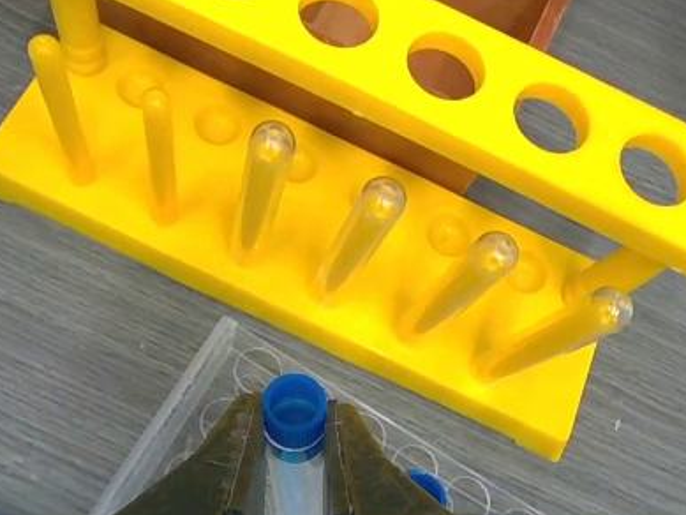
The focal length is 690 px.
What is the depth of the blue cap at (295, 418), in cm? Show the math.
Real span: about 1.5 cm
Opposite edges: (295, 374), (295, 448)
Apparent span = 448 - 374 = 74 px
Distance = focal length * real span / apparent span = 690 * 1.5 / 74 = 14.0 cm
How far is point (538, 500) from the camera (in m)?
0.25
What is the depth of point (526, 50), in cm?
18.8
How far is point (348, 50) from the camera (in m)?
0.18
